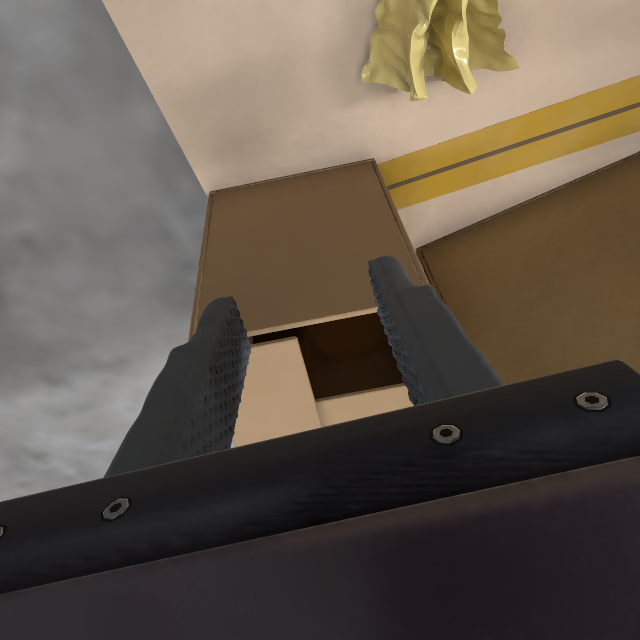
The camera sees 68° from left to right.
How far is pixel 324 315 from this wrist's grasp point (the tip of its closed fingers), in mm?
85

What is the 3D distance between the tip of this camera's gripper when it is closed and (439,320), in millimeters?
74

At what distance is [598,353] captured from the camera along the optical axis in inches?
12.49

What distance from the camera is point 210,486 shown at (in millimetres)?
70

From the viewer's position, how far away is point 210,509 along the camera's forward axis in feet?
0.216

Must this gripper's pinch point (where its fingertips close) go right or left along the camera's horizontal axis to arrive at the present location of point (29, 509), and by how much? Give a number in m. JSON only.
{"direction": "left", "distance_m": 0.042}

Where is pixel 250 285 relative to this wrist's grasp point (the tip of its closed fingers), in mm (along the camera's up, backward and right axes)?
(16, -116, -40)

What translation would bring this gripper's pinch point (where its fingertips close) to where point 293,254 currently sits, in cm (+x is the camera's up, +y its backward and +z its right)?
(3.9, -13.3, -1.3)

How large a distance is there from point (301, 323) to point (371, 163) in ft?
0.627

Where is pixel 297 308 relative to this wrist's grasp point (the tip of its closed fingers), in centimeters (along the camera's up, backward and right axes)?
(0.1, -9.3, -0.8)

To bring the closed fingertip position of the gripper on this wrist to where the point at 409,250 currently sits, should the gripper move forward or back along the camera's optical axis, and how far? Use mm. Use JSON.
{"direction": "forward", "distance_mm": 115}

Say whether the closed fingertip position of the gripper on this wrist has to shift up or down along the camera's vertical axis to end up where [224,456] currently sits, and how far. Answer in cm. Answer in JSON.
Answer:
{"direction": "down", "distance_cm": 2.8}

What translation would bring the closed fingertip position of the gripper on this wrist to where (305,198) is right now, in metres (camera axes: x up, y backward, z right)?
(0.090, -0.184, -0.006)

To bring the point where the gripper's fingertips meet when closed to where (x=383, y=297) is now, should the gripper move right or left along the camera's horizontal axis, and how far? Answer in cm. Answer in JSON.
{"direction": "right", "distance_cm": 2.5}

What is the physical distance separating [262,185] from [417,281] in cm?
18.4

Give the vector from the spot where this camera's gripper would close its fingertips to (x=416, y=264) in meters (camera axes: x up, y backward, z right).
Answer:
(0.028, -0.104, 0.064)

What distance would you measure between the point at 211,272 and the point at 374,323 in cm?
18.0

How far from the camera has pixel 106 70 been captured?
75.0 cm

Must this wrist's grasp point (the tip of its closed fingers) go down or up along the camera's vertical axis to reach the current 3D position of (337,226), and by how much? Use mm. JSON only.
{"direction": "up", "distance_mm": 61}

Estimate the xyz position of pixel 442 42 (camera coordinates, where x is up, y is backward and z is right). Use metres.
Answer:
(0.187, -0.317, 0.083)
